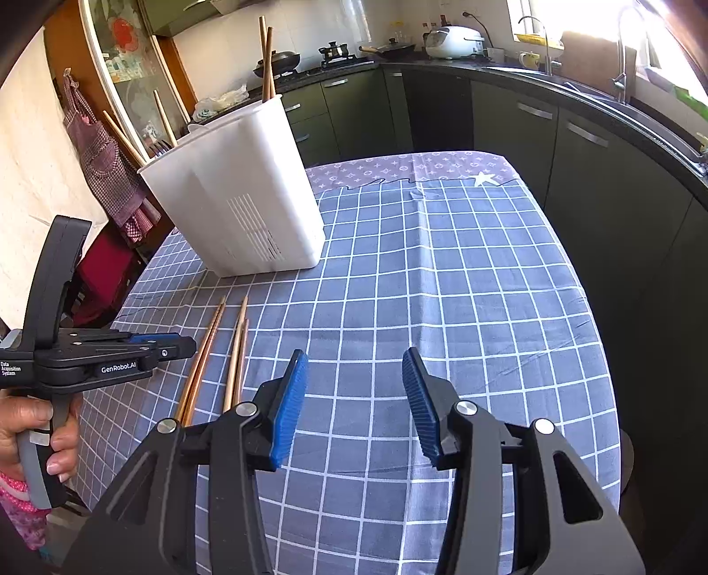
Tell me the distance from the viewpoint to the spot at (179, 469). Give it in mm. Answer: Its depth is about 53 mm.
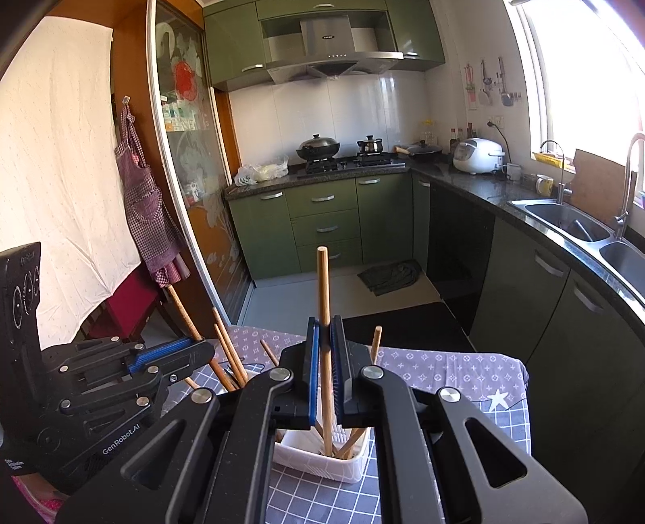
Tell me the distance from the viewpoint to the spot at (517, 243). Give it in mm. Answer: Its depth is about 651 mm.
